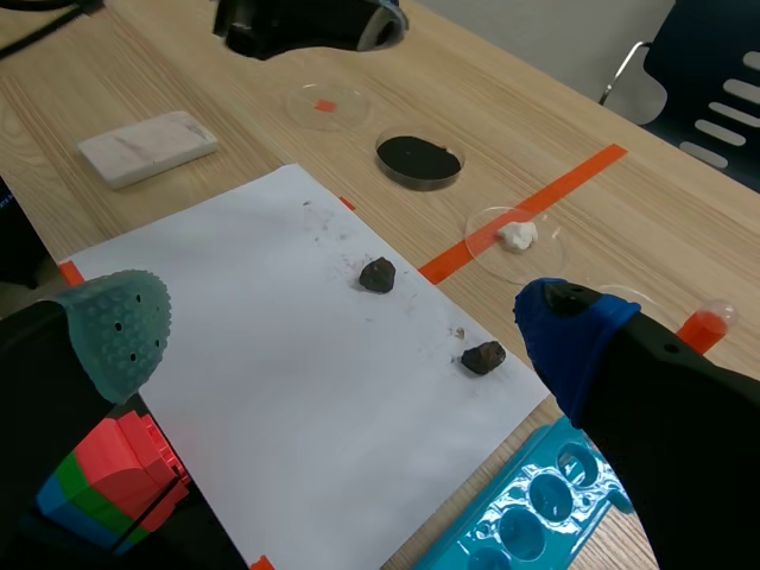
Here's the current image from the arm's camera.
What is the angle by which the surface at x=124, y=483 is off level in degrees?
64 degrees.
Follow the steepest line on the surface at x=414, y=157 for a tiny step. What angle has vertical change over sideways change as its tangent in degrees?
2 degrees.
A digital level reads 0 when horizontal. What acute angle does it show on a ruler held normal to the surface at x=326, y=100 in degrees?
89 degrees.
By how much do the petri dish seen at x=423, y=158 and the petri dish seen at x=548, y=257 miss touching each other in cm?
4 centimetres.
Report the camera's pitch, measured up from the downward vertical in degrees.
38 degrees.
